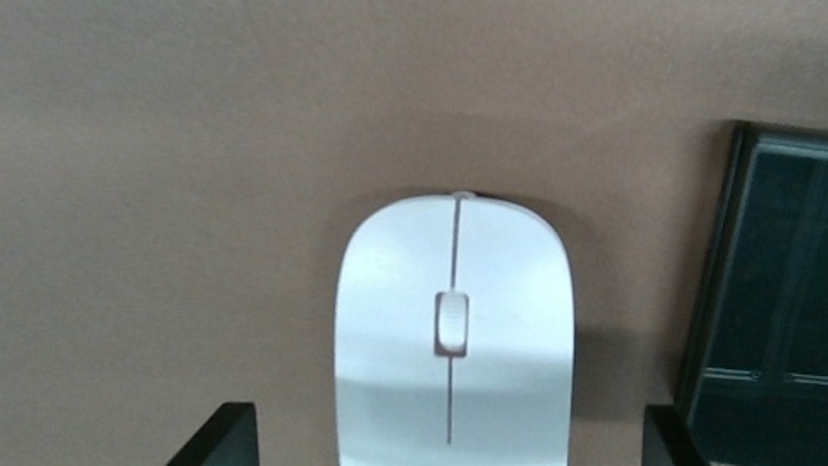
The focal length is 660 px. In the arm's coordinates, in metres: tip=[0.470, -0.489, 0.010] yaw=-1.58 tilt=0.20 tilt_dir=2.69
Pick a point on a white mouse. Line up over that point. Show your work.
White mouse: at (452, 383)
Going straight down, the gripper lands at: (450, 442)
Gap right in the image ~ 0.003 m
Gap up in the image ~ 0.021 m
Image right, in the arm's axes = (cos(yaw), sin(yaw)) = (cos(-1.58), sin(-1.58)) = (-0.009, -1.000)
Image up, in the arm's axes = (-sin(yaw), cos(yaw)) = (1.000, -0.009)
Move = gap right * image right + gap up * image up = 0.003 * (-0.009, -1.000) + 0.021 * (1.000, -0.009) = (0.021, -0.003) m
New position = tip + move = (0.470, -0.489) + (0.021, -0.003) = (0.491, -0.492) m
Distance to move = sqrt(0.021**2 + (-0.003)**2) = 0.021 m
Lined up before the move (within 0.02 m)? 0.021 >= 0.02, so no
